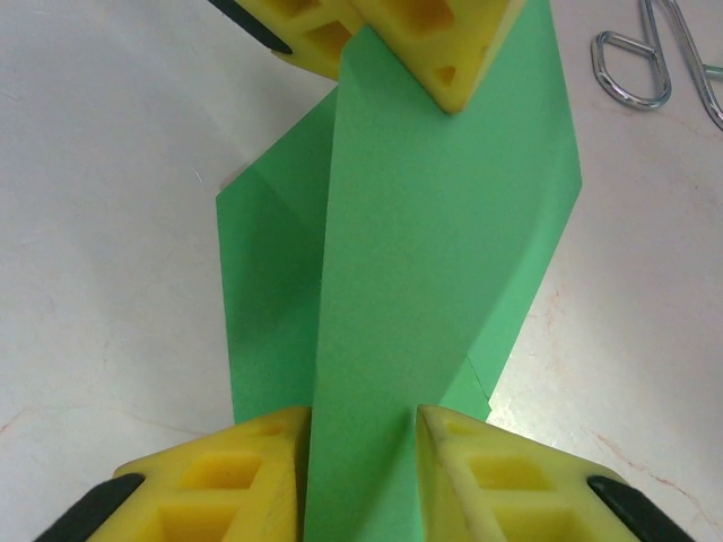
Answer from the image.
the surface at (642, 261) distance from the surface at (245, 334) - 147 mm
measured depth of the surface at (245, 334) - 115 mm
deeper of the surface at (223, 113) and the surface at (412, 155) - the surface at (223, 113)
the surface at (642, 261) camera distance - 166 mm
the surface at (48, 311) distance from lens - 105 mm
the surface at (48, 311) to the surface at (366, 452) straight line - 82 mm
